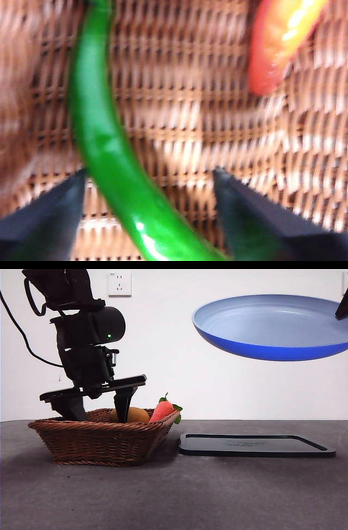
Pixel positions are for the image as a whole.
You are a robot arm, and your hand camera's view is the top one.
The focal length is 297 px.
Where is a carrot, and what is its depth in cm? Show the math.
Location: (289, 18)
Opposite edges: (261, 0), (311, 31)
Apparent size = √((311 - 261)² + (31 - 0)²) = 59 px
Real size ≈ 2.7 cm
Distance from the camera = focal length × real size / apparent size = 297 × 2.7 / 59 = 13.6 cm
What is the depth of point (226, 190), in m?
0.10
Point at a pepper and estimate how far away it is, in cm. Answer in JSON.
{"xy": [107, 156], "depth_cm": 12.8}
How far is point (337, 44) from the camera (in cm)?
14.1
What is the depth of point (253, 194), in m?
0.09
